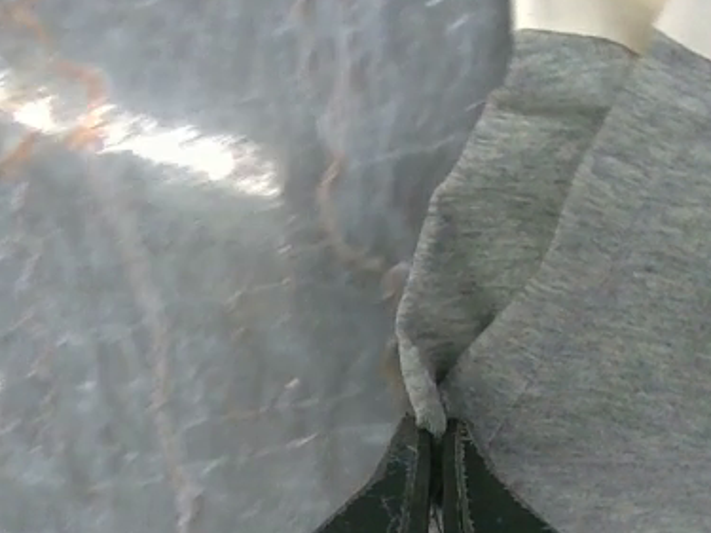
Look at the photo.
Pixel [328, 186] is at a depth of 13.9 centimetres.
Measured from the camera, pixel [190, 86] is 13.6 centimetres away.
The camera's distance to pixel [601, 82] comes out to 12.7 centimetres.
